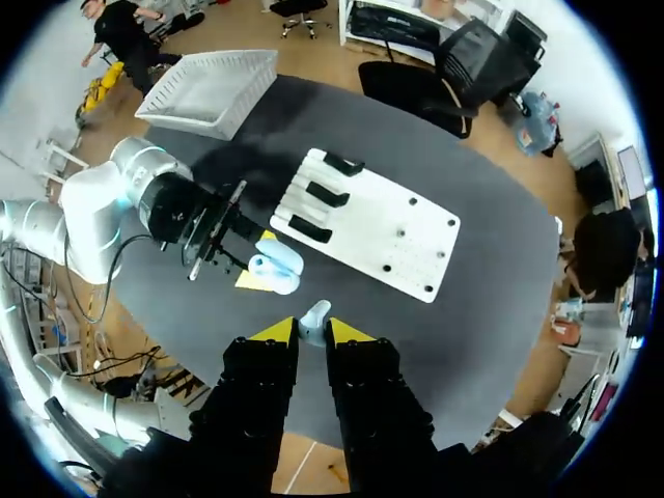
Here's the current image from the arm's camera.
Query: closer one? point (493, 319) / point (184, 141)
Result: point (493, 319)
